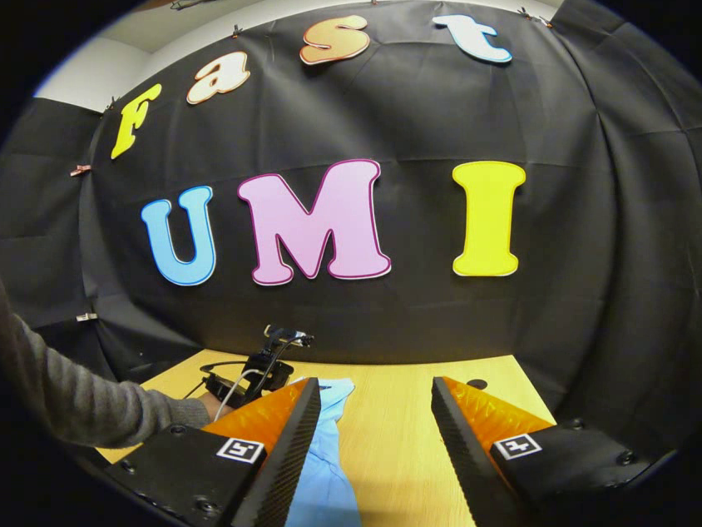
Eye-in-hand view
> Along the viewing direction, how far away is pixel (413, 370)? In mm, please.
Roughly 660mm.
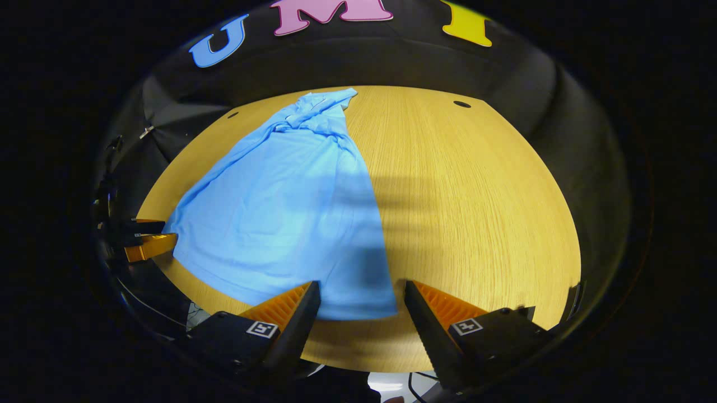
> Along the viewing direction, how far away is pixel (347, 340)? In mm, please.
Roughly 107mm.
